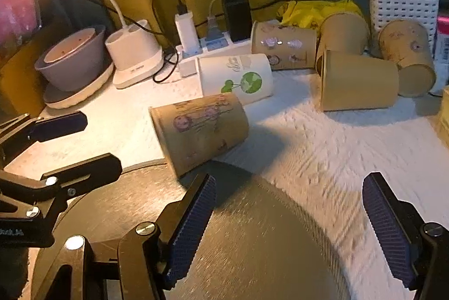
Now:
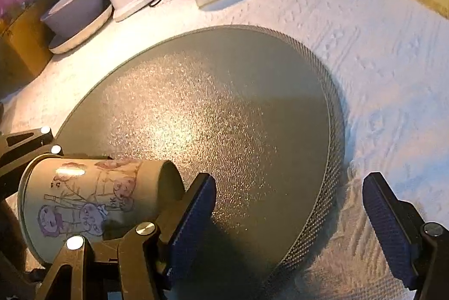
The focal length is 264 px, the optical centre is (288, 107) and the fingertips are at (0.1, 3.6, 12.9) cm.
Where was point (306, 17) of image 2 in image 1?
[335, 181]
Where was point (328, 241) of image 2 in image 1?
out of view
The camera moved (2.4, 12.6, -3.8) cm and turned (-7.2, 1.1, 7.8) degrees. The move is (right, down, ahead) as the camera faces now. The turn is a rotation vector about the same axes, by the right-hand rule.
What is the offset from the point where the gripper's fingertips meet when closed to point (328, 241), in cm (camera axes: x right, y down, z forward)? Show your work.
In image 1: out of view, so can't triangulate
Depth ≈ 12.2 cm
Right of the camera ≈ 2.1 cm
Down from the camera ≈ 6.9 cm
From the fingertips = (right, down, depth) - fingertips = (2.1, 6.9, 12.2) - (0.1, 3.6, 12.9) = (2.0, 3.3, -0.7) cm
Between the fingers? no
